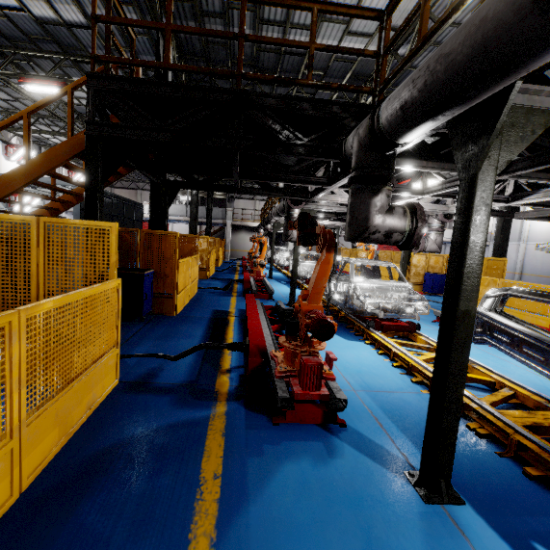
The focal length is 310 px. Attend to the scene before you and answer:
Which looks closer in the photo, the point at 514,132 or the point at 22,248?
the point at 514,132

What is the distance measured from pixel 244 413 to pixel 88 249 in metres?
2.95

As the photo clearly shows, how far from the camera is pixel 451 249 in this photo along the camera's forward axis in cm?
273

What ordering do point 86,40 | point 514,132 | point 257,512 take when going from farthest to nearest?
point 86,40, point 514,132, point 257,512

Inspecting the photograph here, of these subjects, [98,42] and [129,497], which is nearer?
[129,497]

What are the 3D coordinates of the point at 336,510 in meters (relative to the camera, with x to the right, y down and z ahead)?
(0.50, 1.94, 2.54)

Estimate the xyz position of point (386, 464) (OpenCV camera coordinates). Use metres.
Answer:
(1.12, 1.92, 3.16)

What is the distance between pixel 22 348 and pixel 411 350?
22.9 ft

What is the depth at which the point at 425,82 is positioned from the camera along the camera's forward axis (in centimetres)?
234

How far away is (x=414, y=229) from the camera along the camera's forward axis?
3638 mm

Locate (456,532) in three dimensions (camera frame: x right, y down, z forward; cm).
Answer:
(141, 202, 246)

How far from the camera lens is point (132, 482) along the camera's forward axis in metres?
2.61

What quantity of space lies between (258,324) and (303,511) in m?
3.48

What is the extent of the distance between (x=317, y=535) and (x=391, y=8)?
604 centimetres

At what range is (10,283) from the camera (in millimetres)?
3950

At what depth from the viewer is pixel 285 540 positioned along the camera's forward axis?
2238 mm

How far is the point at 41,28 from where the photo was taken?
35.0ft

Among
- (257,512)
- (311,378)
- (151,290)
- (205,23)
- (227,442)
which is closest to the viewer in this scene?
(257,512)

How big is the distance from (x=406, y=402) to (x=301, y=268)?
11.2 meters

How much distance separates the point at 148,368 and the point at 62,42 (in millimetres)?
13852

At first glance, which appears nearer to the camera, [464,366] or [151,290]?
[464,366]

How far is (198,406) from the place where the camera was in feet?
12.8

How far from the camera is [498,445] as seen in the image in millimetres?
3689
